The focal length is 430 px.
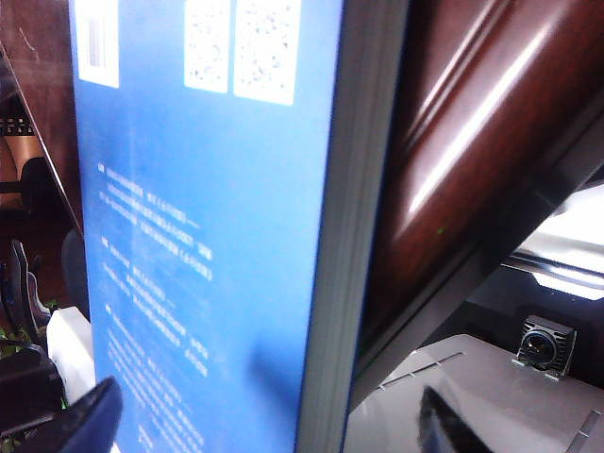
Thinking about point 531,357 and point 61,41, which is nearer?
point 61,41

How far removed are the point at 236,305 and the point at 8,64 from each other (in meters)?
0.381

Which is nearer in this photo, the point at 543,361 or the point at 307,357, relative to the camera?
the point at 307,357

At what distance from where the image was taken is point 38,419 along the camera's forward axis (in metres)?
0.438

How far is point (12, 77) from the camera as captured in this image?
36.3 cm

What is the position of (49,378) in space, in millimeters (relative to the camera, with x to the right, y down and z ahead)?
(-279, 165, 465)

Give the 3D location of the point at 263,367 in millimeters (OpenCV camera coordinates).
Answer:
(-12, 38, 114)

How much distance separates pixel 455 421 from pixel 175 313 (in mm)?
100

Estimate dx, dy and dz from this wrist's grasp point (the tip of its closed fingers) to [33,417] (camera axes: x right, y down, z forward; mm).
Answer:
(-270, 151, 326)

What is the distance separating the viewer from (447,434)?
8.7 cm

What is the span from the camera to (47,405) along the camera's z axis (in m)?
0.449

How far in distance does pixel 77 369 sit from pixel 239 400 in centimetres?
36.8

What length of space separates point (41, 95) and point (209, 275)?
0.259m

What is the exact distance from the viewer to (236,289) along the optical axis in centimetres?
11.9

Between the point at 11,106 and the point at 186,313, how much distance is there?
1.558 feet

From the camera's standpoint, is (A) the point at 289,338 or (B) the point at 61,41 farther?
(B) the point at 61,41

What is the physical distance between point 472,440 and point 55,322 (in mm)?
512

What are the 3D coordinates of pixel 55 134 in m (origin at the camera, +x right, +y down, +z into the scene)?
(-0.171, -0.062, 0.291)

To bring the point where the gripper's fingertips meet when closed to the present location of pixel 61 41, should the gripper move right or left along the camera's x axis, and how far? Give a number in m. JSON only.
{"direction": "left", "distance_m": 0.134}

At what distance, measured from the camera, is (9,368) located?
0.470 meters

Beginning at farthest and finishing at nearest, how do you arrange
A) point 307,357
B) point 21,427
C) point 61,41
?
point 21,427 > point 61,41 > point 307,357

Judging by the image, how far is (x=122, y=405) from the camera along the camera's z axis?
0.312ft

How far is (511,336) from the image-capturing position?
1.762ft

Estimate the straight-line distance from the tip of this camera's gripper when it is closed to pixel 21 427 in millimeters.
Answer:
447

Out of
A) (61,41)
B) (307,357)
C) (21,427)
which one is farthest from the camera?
(21,427)

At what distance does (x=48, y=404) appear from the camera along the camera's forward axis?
1.475 feet
